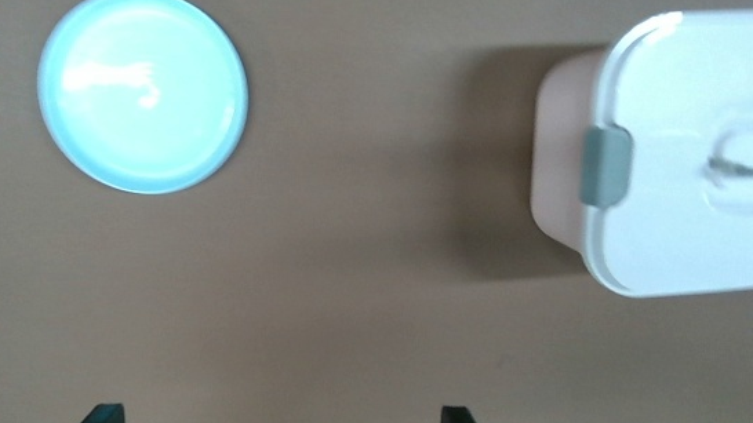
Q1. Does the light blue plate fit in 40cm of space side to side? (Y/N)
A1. Y

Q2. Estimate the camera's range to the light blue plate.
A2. 50.6cm

